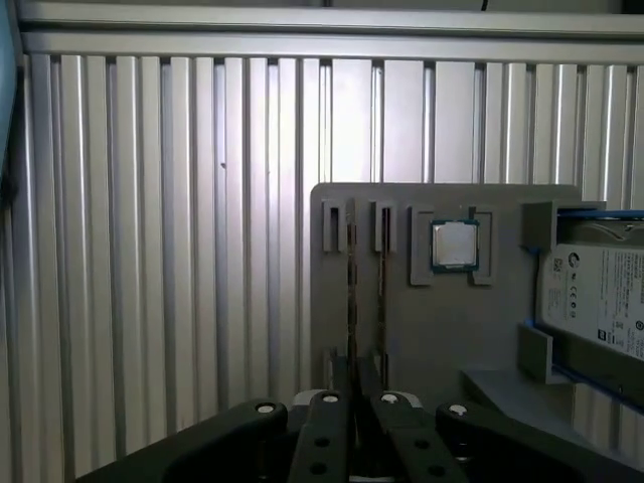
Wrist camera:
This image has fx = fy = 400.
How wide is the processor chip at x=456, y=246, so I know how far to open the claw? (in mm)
34 mm.

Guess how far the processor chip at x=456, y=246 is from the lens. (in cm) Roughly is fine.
28 cm.

